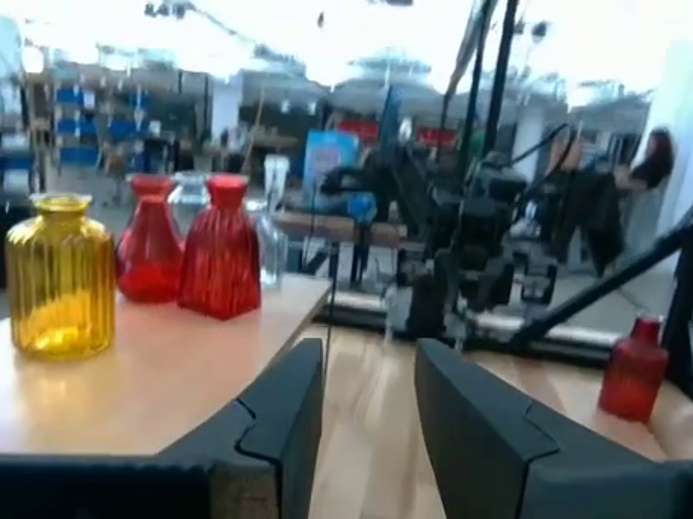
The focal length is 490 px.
If the red vase seen at [222, 257] were moved to the opposite side of the gripper, would it then be to the left of the gripper from the camera's view?
no

Looking through the camera, which side of the yellow vase seen at [61, 264] does the red vase seen at [222, 257] not sit on, left or right?
left

